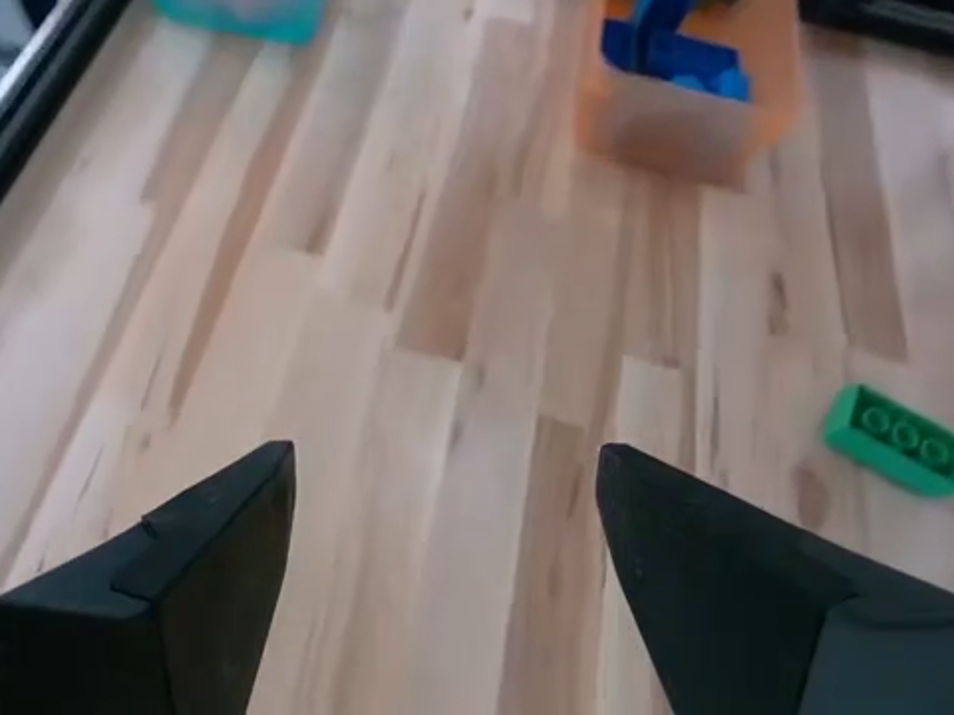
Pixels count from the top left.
lateral offset of the green block from the gripper fingers, in cm? Digits only. Use signs: + is right.
Answer:
+24.4
how far do I still have to push forward to be even with the green block
(Unit: cm) Digits only.
Answer:
21.1
